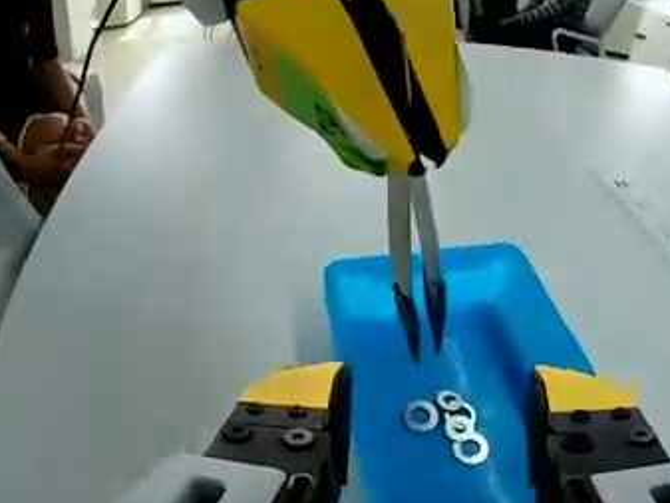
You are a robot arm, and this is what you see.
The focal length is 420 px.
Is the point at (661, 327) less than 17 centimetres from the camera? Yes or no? No
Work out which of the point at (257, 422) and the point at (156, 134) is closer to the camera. point at (257, 422)
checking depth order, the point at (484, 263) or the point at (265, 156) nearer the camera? point at (484, 263)
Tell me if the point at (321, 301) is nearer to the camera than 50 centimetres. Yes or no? Yes
